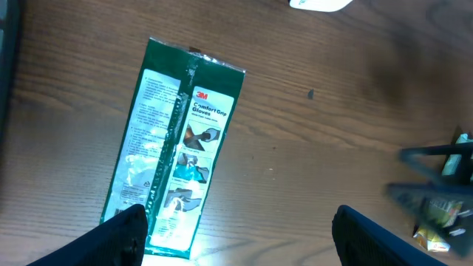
How far does the arm still need to advance before the fingertips are even with the green pack at (188, 89)?
=> 25.5 centimetres
Would the tool's pointing direction hit within 3 centimetres of the green pack at (188, 89)? Answer yes or no.
=> No
